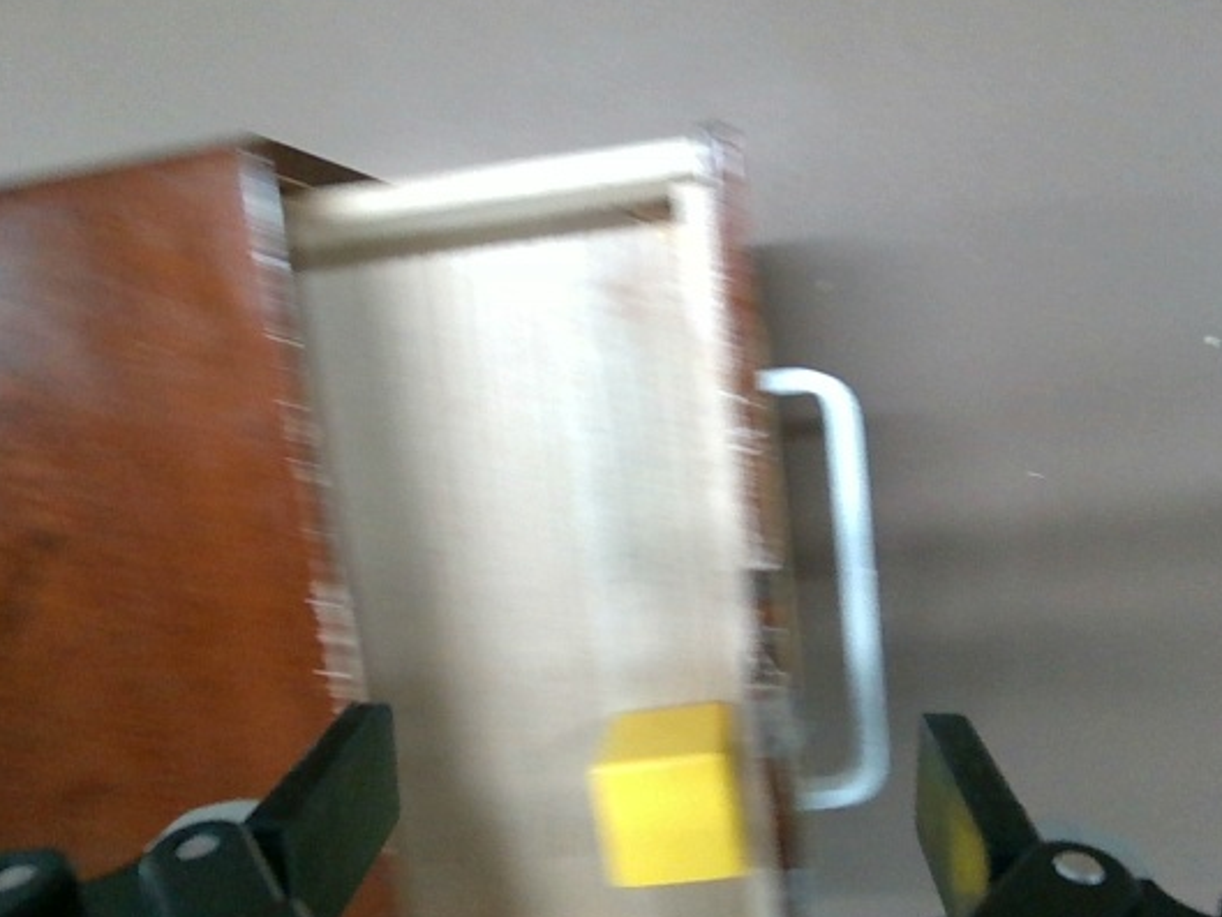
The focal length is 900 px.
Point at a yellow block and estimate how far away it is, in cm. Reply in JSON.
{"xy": [671, 795], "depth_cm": 30.1}
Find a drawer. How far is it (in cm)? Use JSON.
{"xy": [509, 497], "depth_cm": 34.2}
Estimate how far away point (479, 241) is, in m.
0.32
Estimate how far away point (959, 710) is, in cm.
47.0
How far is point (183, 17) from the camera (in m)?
0.48
